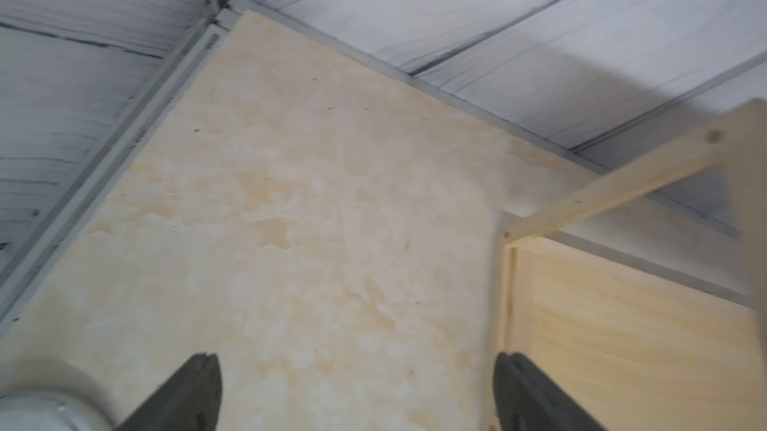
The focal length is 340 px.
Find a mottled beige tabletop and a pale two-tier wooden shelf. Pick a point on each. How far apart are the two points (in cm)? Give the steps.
Mottled beige tabletop: at (297, 216), depth: about 33.7 cm
Pale two-tier wooden shelf: at (615, 348), depth: about 31.7 cm
Difference in the image plane: about 31.7 cm
Depth difference = 33.7 - 31.7 = 2.0 cm
Total distance = sqrt(difference in the image plane^2 + depth difference^2) = sqrt(31.7^2 + 2.0^2) = 31.8 cm
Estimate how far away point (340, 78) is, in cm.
41.0
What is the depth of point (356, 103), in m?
0.40
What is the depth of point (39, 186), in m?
0.32
